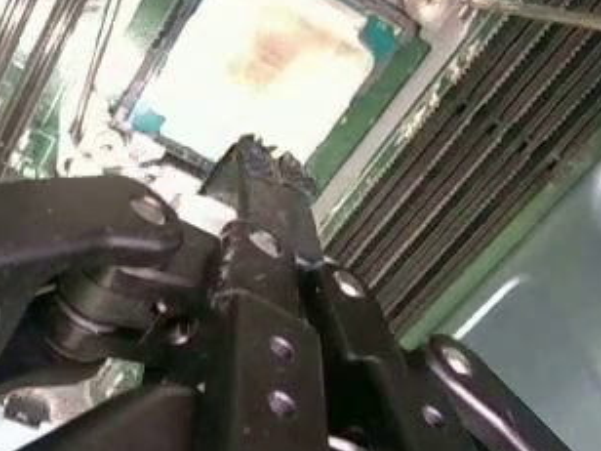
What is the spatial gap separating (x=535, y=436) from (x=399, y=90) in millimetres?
103

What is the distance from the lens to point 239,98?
0.185 meters

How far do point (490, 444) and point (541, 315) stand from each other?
10.6cm

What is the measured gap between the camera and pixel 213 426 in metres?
0.076

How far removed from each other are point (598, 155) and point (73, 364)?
15.7 cm

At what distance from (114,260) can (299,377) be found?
3.0 centimetres

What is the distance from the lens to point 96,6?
0.176 metres

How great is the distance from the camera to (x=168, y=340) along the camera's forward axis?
4.38 inches

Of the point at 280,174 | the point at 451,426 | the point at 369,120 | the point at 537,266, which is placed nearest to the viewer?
the point at 451,426

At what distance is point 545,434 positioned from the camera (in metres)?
0.115

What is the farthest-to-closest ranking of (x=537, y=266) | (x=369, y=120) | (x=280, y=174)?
(x=537, y=266), (x=369, y=120), (x=280, y=174)

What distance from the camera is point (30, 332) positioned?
4.07 inches

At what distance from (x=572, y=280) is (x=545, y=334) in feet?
0.051

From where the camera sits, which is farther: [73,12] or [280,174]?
[73,12]

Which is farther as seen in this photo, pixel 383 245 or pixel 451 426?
pixel 383 245

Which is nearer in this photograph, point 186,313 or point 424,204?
point 186,313

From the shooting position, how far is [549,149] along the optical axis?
0.209 m

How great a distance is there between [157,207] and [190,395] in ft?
0.121

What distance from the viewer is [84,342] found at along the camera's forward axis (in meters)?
0.104

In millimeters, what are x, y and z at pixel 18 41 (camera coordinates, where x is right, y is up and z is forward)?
(-67, 44, 178)

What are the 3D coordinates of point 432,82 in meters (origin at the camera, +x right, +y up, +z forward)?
(0.032, 0.035, 0.196)

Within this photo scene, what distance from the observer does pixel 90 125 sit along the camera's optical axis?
18.9cm

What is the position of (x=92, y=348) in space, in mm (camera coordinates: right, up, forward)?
(-29, -17, 105)
